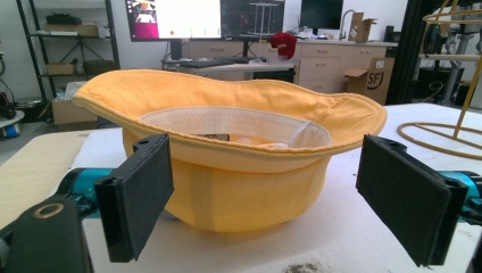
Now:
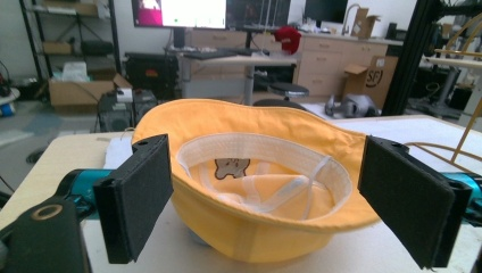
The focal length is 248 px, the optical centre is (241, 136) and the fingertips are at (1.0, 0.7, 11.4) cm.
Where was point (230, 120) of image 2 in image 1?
[204, 93]
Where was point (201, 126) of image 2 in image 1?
[171, 99]
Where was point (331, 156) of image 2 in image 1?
[312, 120]
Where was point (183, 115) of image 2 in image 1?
[149, 85]
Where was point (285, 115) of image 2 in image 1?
[264, 87]
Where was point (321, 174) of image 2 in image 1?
[303, 140]
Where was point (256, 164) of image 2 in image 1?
[236, 140]
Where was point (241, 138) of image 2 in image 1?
[217, 111]
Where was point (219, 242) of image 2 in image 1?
[179, 206]
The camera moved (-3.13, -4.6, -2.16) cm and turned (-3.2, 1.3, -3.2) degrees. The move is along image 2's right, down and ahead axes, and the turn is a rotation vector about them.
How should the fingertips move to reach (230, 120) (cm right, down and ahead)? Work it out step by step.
In image 1: (204, 93)
Lens distortion: small
Without the rotation = (204, 93) rotated by (3.2, -1.3, 3.2) degrees = (201, 76)
Disparity in y = 76 − 120 = -44 px
Pixels from centre = 76 − 136 = -60 px
Depth = (focal length × move down − pixels from centre × move ahead) / disparity = (248 × (-4.6) − (-60) × (-2.16)) / (-44) = (-1140.8 − 129.6) / (-44) = -1270.4 / (-44) = 28.9 cm
Right of the camera = (x − centre x) × depth / focal length = (230 − 241) × 28.9 / 248 = -1.3 cm
Down from the camera = (y − centre y) × depth / focal length = (120 − 136) × 28.9 / 248 = -1.9 cm
From the fingertips = (right, down, depth) − fingertips = (-1.3, -1.9, 28.9) − (1.0, 0.7, 11.4) = (-2.3, -2.6, 17.5) cm
Would closing now pinch that exact spot? no
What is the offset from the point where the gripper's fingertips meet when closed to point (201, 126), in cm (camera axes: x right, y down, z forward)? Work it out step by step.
In image 1: (171, 99)
Lens distortion: small
Without the rotation = (171, 99) rotated by (3.2, -1.3, 3.2) degrees = (167, 80)
Disparity in y = 80 − 126 = -46 px
Pixels from centre = 80 − 136 = -56 px
Depth = (focal length × move down − pixels from centre × move ahead) / disparity = (248 × (-4.6) − (-56) × (-2.16)) / (-46) = (-1140.8 − 120.96) / (-46) = -1261.76 / (-46) = 27.4 cm
Right of the camera = (x − centre x) × depth / focal length = (201 − 241) × 27.4 / 248 = -4.4 cm
Down from the camera = (y − centre y) × depth / focal length = (126 − 136) × 27.4 / 248 = -1.1 cm
From the fingertips = (right, down, depth) − fingertips = (-4.4, -1.1, 27.4) − (1.0, 0.7, 11.4) = (-5.4, -1.8, 16.0) cm
Would closing now pinch that exact spot? no
